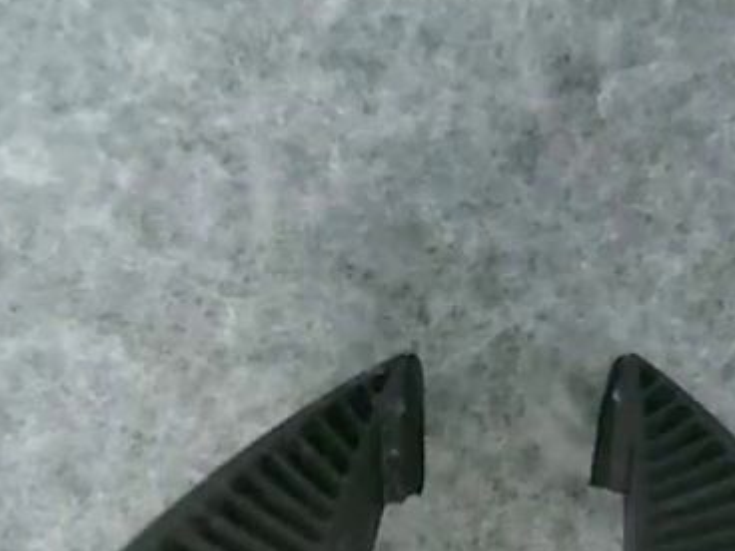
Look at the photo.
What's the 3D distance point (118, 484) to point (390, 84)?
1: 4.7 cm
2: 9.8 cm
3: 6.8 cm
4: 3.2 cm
3
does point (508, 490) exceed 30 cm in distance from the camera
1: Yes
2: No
2
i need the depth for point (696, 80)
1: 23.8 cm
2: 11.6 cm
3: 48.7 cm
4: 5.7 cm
2
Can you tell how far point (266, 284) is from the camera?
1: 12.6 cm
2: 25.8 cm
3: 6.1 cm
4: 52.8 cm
1
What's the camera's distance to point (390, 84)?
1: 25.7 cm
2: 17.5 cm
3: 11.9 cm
3
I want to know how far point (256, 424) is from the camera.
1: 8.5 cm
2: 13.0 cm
2
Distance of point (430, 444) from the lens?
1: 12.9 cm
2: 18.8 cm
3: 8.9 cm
1
